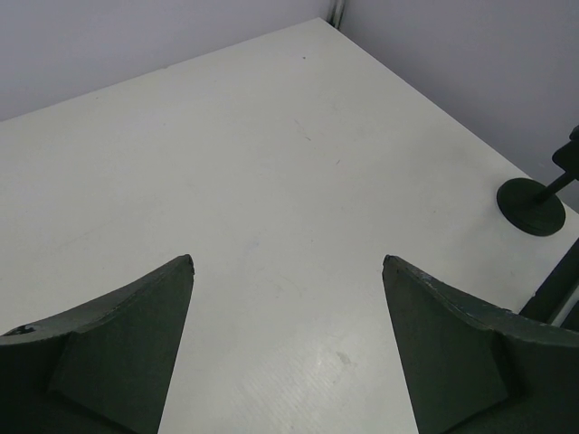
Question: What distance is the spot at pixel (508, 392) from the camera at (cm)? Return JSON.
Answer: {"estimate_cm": 6.3}

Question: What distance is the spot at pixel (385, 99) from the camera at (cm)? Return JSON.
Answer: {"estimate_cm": 69.7}

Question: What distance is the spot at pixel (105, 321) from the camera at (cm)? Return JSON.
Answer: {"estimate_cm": 8.1}

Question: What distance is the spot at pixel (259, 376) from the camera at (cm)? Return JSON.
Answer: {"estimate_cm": 40.0}

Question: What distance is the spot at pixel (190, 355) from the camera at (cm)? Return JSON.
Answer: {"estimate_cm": 40.0}

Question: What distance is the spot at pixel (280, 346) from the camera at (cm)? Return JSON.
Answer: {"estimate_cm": 42.0}

